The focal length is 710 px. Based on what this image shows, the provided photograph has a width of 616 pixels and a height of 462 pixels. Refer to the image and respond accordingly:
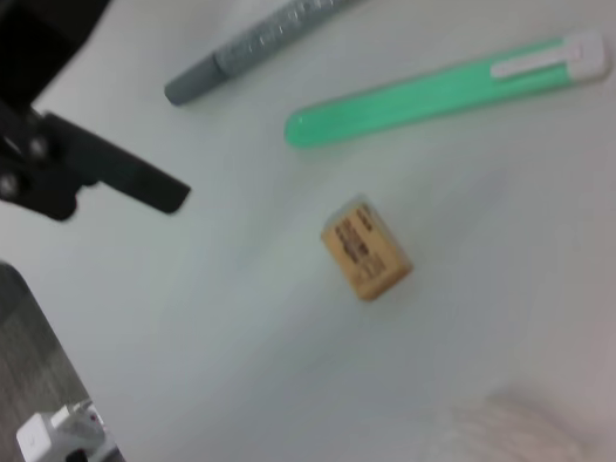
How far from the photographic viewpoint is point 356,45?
29.8 centimetres

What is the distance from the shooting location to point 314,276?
288 millimetres

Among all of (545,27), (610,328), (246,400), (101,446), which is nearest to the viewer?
(610,328)

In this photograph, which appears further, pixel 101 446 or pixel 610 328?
pixel 101 446

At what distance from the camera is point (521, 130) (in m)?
0.256

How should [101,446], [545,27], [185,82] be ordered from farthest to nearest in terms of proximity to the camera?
[101,446]
[185,82]
[545,27]

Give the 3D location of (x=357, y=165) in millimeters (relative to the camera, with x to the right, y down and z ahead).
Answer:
(20, -26, 287)

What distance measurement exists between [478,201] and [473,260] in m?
0.022

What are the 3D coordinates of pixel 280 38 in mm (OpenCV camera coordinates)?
(-12, -84, 309)

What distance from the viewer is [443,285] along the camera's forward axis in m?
0.260

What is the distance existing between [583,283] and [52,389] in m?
1.479

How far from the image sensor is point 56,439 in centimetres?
128.4

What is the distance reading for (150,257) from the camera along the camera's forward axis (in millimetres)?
337

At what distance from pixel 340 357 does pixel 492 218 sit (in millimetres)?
78

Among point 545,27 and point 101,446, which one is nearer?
point 545,27

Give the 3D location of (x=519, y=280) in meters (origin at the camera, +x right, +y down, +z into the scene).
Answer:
(0.073, 0.017, 0.246)

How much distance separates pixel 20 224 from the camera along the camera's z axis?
0.392 metres

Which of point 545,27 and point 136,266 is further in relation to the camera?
point 136,266

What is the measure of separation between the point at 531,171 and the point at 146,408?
0.640 feet

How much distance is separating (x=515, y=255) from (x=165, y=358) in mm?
162

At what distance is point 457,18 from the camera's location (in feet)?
0.907

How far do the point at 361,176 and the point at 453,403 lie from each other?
9.4 cm

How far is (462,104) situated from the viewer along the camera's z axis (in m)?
0.260
